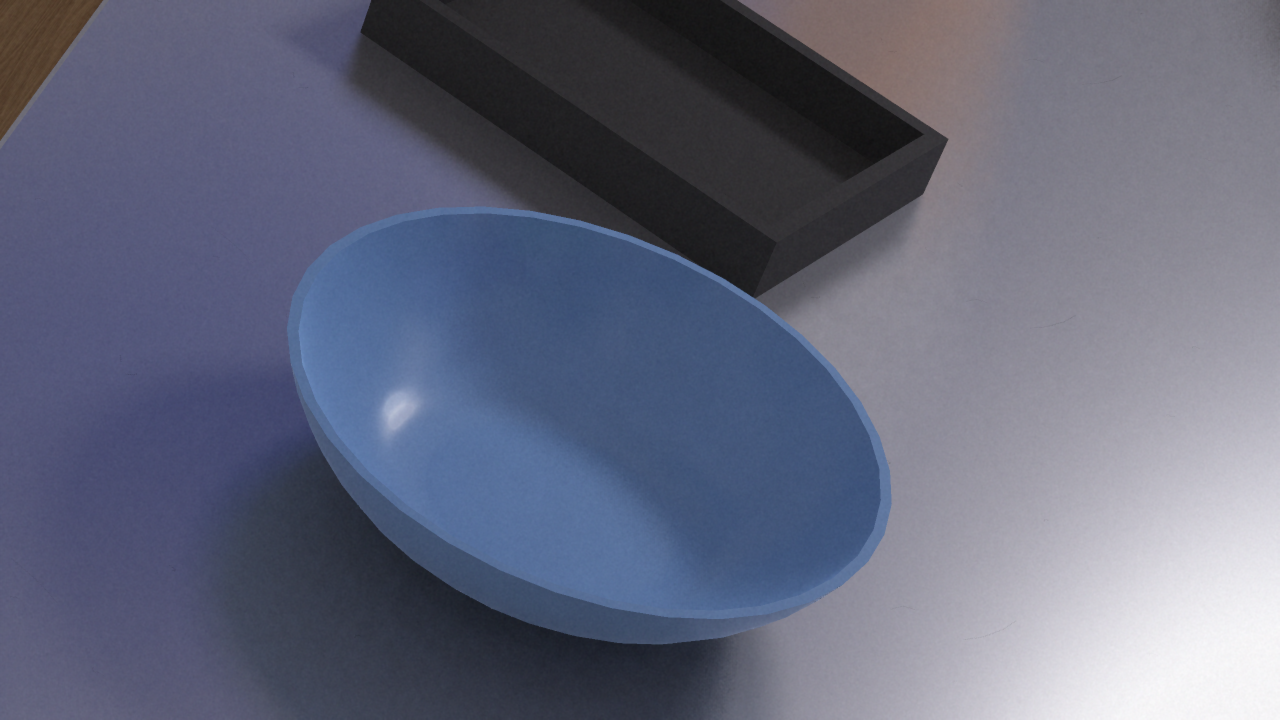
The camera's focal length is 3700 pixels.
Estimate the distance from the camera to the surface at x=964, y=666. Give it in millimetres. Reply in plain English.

The camera is separated from the surface at x=964, y=666 by 969 mm.

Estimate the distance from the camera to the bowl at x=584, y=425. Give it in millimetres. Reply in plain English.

The camera is separated from the bowl at x=584, y=425 by 990 mm.

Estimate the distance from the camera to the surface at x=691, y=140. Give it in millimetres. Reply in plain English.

The camera is separated from the surface at x=691, y=140 by 1129 mm.

